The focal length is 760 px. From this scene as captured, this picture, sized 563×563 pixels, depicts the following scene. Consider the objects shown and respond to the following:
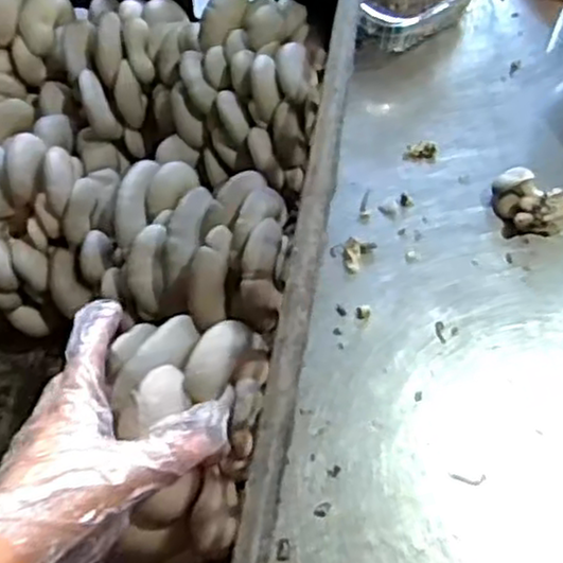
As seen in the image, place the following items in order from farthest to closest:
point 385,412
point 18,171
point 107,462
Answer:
point 385,412
point 18,171
point 107,462

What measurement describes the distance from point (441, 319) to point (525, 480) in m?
0.122

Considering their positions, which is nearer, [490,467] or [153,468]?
[153,468]

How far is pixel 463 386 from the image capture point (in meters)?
0.573

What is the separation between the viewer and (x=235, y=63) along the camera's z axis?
20.92 inches

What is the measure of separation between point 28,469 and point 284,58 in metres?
0.309

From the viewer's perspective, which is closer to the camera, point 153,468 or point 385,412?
point 153,468

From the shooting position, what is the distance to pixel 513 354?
0.583 m

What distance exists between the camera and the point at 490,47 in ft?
2.282

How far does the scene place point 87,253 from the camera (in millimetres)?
523

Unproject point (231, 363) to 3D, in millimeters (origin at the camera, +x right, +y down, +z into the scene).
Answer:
(-29, 45, 470)

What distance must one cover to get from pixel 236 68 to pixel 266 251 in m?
0.142

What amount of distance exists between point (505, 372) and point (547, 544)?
11.3 cm

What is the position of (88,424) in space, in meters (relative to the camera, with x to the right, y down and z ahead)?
(-0.103, 0.073, 0.432)

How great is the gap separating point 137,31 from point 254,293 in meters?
0.234

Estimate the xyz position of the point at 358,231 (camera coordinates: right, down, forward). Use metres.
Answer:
(0.063, -0.042, 0.615)

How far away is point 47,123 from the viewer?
0.539m

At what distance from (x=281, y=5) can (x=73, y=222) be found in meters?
0.228

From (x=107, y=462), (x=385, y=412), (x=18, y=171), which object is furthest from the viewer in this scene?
(x=385, y=412)

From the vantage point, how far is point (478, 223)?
2.028 feet

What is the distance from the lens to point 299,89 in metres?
0.528

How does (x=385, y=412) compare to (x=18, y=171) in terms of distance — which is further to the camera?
(x=385, y=412)

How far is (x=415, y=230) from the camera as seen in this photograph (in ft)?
2.023
